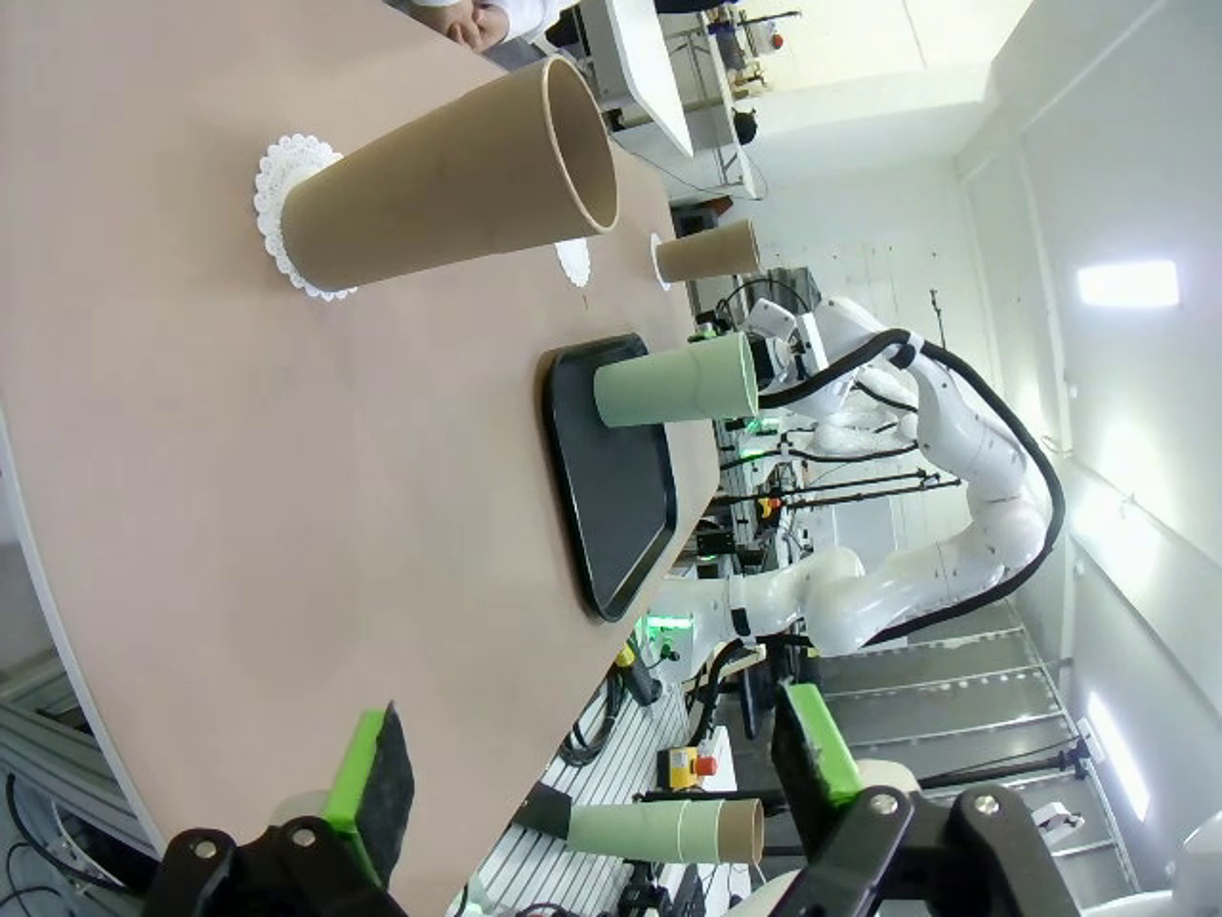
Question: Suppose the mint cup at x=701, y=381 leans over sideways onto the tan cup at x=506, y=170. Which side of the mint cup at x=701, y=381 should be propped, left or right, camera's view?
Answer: Left

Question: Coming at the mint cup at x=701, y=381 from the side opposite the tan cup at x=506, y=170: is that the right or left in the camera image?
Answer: Right

